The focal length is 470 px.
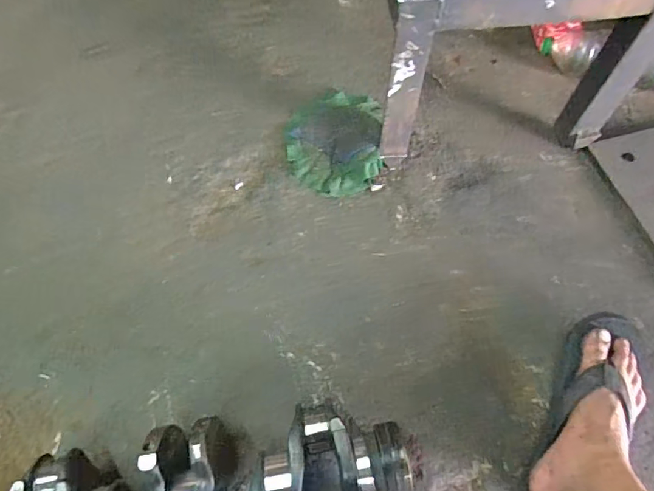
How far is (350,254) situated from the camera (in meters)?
0.74

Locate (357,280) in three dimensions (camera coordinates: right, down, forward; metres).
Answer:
(0.047, 0.053, 0.719)

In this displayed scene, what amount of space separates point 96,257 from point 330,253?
1.224 feet

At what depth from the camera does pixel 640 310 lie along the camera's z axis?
0.71 m

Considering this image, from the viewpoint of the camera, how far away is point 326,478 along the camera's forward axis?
602mm

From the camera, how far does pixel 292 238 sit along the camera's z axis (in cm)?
75.2

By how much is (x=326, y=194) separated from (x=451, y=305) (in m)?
0.27

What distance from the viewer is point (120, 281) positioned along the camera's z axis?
0.74 m

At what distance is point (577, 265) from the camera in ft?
2.46

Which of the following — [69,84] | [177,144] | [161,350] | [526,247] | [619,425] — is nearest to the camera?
[619,425]

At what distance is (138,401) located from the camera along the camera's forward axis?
0.65 m

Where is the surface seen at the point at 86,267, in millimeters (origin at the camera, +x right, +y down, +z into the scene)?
(-379, 35, 743)

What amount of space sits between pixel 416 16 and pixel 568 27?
51.8 cm

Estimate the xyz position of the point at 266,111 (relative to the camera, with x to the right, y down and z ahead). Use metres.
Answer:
(-0.116, -0.258, 0.906)

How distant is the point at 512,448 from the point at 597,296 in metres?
0.27

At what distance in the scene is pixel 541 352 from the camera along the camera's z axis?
2.229 feet

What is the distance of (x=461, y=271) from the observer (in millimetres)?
734

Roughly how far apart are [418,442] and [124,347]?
0.44 metres

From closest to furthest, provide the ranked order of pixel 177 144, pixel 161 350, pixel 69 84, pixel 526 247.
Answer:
1. pixel 161 350
2. pixel 526 247
3. pixel 177 144
4. pixel 69 84

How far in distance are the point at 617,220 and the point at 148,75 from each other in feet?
3.11

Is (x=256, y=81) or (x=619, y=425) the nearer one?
(x=619, y=425)

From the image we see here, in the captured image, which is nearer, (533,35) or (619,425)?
(619,425)

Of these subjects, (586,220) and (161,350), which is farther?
(586,220)
